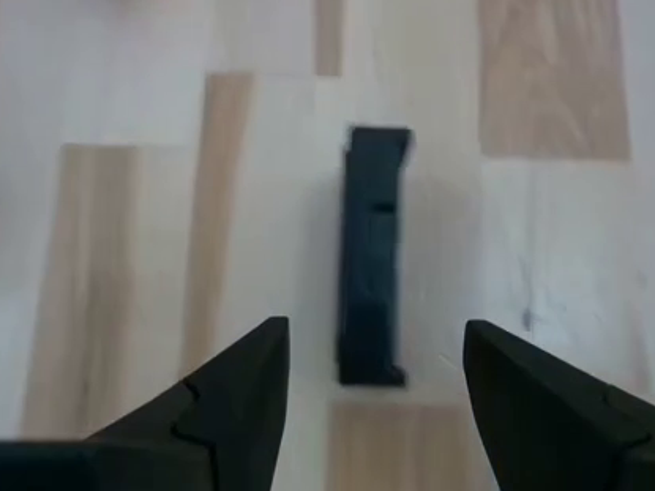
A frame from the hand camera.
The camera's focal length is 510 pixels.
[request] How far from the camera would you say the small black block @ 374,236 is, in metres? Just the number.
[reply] 0.132
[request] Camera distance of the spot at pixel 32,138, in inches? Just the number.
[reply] 6.4
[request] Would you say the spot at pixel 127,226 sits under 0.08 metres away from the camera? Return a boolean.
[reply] false
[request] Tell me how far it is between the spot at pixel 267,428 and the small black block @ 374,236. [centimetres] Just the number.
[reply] 6.2
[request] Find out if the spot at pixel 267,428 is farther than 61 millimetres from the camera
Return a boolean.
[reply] true
